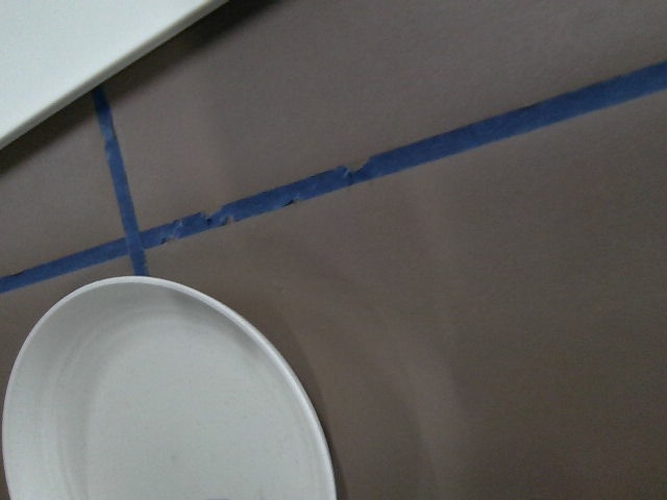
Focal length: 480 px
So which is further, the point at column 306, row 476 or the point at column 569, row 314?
point at column 306, row 476

